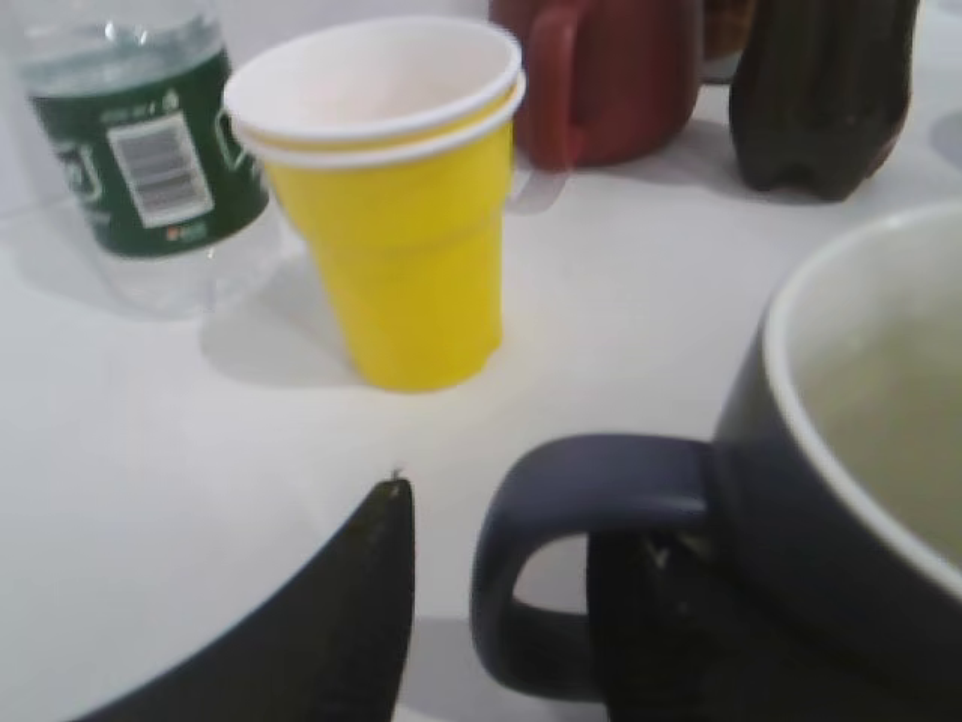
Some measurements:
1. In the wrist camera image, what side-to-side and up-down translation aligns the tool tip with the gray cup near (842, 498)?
3.4 cm to the right, 3.3 cm up
